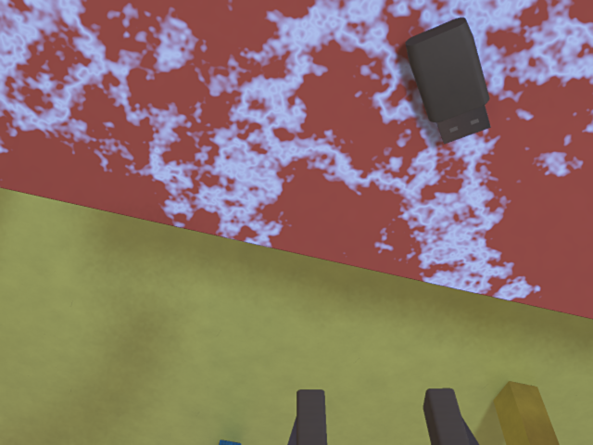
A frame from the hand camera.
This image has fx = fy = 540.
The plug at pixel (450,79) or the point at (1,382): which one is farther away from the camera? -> the point at (1,382)
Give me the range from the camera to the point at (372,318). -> 130.8 centimeters
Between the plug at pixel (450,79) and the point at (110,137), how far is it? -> 11.9 centimeters
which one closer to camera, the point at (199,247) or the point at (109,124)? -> the point at (109,124)
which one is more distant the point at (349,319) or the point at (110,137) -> the point at (349,319)
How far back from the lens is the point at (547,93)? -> 18.0 centimeters
